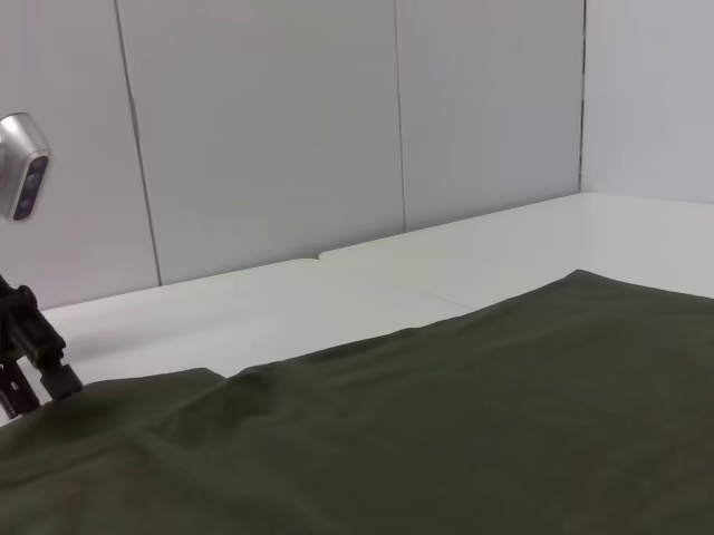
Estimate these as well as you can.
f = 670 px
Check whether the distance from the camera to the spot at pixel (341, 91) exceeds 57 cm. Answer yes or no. yes
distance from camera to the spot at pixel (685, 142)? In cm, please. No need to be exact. 109
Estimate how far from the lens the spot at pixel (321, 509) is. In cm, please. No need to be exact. 37
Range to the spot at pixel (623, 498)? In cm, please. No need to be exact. 36
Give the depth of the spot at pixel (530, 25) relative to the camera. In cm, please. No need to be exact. 112
